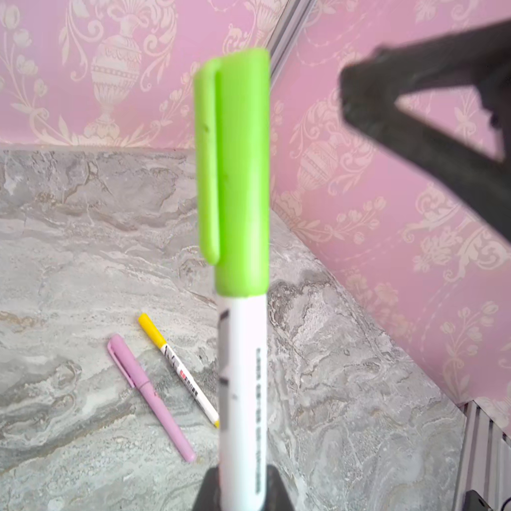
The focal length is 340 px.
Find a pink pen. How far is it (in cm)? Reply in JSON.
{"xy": [117, 346], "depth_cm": 33.5}
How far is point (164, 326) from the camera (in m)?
0.392
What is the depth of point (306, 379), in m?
0.456
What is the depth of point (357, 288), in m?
0.724
